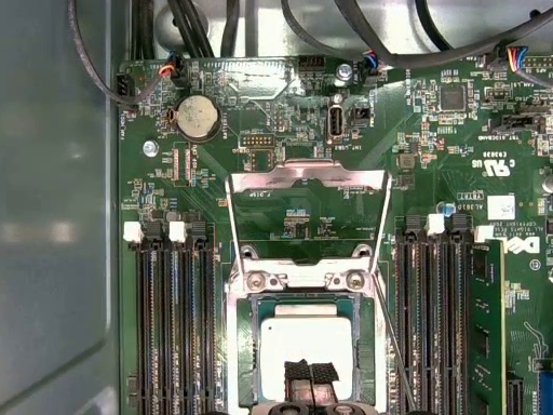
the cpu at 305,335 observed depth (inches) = 8
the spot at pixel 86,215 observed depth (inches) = 7
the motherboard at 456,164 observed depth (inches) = 8
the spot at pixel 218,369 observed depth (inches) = 8
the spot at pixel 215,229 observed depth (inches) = 8
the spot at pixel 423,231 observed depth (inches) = 8
